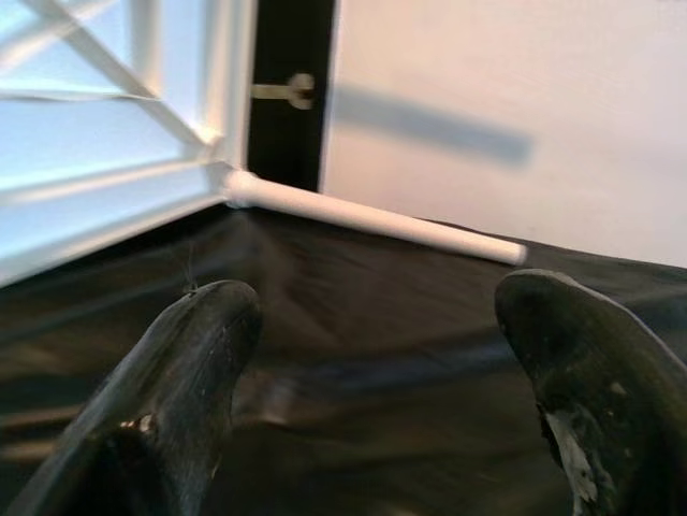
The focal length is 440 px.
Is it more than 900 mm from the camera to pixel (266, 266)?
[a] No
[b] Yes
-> a
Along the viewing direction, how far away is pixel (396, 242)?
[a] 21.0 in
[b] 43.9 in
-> a
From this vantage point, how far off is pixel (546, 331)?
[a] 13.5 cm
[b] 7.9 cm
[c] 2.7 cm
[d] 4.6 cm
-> b
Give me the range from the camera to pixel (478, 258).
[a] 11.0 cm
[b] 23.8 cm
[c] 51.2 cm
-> c
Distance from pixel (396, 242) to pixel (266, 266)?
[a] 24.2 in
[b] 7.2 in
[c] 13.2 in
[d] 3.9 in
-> b
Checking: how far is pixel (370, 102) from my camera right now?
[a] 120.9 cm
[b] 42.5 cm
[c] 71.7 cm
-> c
